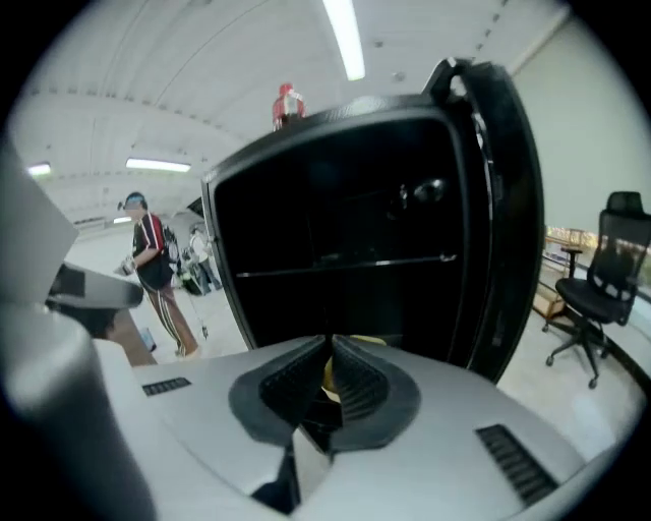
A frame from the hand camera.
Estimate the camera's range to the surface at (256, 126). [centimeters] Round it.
About 149 cm.

